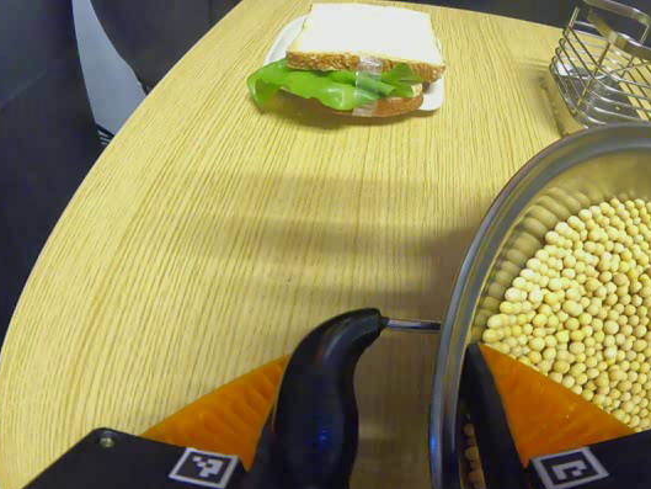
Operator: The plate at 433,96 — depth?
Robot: That's 9.9 inches.
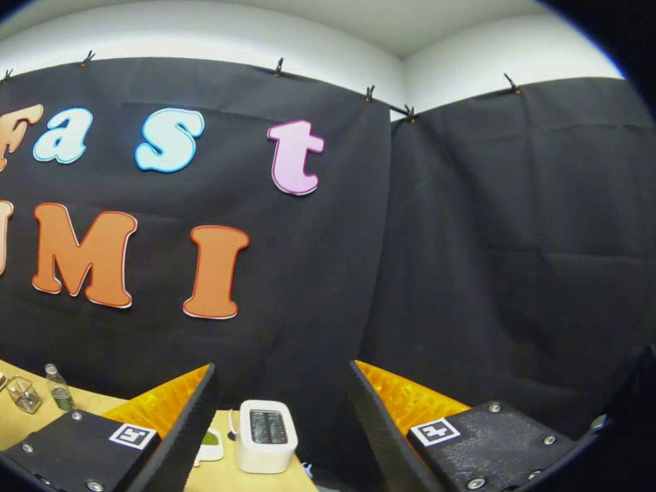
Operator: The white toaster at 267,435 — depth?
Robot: That's 17.8 inches.
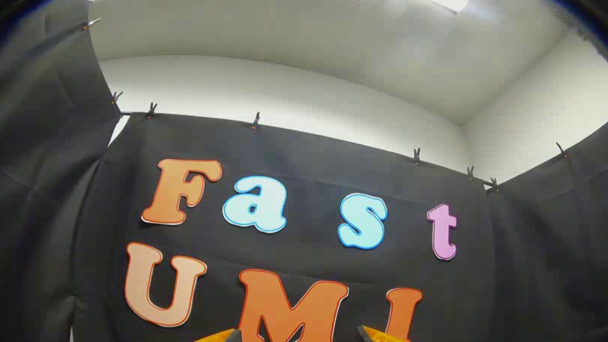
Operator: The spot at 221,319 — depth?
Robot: That's 23.5 inches.
